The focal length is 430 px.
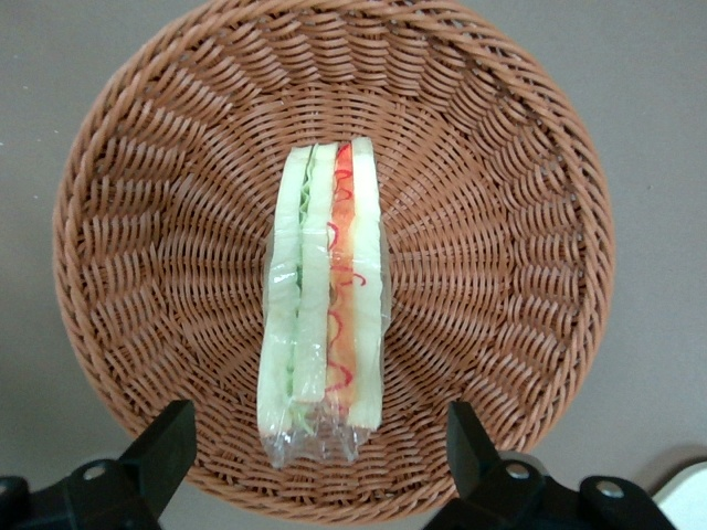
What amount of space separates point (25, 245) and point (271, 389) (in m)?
0.225

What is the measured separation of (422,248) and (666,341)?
182 mm

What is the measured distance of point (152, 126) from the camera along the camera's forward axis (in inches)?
8.87

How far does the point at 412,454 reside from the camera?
0.267 m

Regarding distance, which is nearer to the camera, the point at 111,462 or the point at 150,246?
the point at 111,462

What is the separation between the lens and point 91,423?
11.89 inches

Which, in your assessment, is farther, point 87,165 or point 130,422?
point 130,422

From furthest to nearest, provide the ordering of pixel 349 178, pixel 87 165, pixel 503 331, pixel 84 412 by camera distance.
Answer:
1. pixel 84 412
2. pixel 503 331
3. pixel 87 165
4. pixel 349 178

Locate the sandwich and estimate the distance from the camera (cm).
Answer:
[326, 297], 17.2 cm

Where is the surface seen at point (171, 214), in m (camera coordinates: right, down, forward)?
(-0.112, -0.034, 0.260)

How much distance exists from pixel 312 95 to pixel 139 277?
0.490ft

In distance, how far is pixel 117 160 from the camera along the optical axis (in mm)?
224

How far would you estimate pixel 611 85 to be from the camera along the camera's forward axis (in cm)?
25.6

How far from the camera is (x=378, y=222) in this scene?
184 millimetres

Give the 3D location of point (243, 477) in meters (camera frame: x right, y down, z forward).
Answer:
(-0.069, 0.126, 0.259)

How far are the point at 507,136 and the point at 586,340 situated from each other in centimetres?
11.6

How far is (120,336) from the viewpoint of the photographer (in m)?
0.249

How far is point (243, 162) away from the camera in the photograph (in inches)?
9.98
